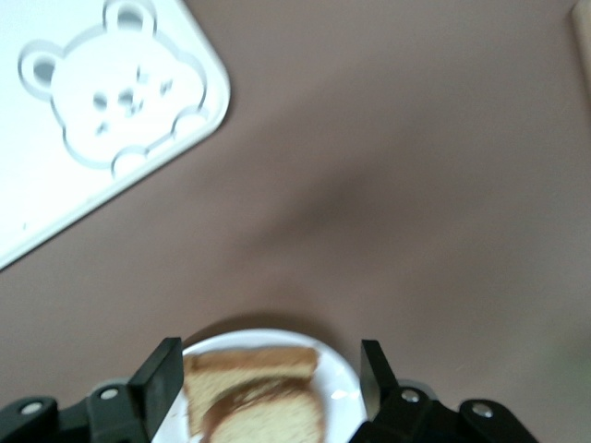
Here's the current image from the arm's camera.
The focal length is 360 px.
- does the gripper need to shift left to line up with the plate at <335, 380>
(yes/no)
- No
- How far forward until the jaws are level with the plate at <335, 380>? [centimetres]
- About 15.8 centimetres
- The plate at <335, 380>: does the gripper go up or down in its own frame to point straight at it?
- Down
